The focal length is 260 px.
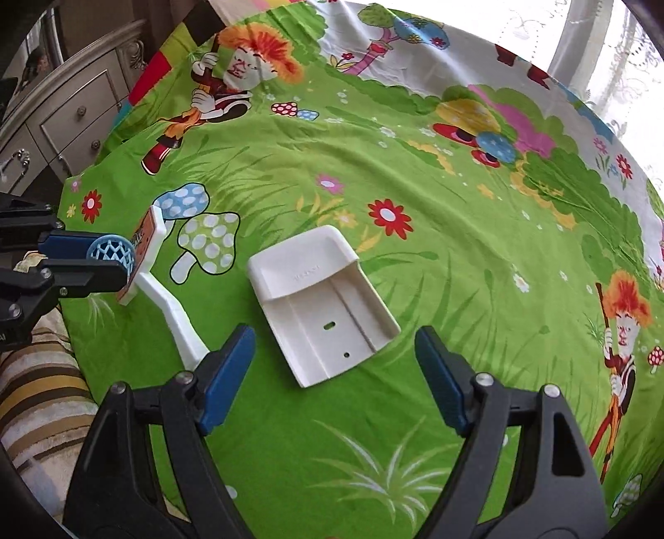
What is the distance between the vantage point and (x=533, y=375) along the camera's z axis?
0.132m

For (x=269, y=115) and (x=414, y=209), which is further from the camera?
(x=269, y=115)

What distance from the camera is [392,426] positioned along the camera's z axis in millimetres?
121

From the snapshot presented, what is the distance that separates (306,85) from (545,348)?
39.1 cm

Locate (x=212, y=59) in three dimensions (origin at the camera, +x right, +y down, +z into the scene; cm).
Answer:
(-15.5, -24.8, 21.8)

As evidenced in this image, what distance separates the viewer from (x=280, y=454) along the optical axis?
0.358ft

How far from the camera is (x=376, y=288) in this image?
164mm

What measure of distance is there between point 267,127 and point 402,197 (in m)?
0.164

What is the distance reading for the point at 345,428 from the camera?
0.120 meters

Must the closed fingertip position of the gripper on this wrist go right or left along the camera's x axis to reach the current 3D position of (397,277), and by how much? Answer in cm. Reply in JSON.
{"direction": "right", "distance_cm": 4.0}

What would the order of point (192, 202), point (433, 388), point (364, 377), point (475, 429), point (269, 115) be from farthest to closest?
point (269, 115)
point (192, 202)
point (364, 377)
point (433, 388)
point (475, 429)

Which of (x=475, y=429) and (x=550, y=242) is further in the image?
(x=550, y=242)

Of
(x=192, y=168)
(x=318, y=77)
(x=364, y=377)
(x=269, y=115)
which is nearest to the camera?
(x=364, y=377)

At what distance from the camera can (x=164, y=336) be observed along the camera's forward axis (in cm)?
13.6

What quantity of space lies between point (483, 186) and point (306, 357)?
0.765 feet

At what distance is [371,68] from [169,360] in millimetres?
407

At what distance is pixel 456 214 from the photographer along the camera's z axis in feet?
0.663

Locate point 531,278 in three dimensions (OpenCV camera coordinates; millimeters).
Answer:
(171, 18, 175)

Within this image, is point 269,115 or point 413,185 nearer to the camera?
point 413,185

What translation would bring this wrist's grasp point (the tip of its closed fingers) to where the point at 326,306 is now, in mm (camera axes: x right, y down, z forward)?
(-7, -7, 24)

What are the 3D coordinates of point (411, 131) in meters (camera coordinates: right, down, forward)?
(0.087, -0.148, 0.264)

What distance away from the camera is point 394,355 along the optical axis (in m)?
0.143

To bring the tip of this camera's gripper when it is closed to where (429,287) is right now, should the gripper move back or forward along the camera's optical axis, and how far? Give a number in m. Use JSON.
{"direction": "forward", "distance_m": 0.037}

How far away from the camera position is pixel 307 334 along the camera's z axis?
0.476ft

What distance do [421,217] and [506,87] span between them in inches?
11.08

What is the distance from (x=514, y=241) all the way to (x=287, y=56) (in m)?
0.355

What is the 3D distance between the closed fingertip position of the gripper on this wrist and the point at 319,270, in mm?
34
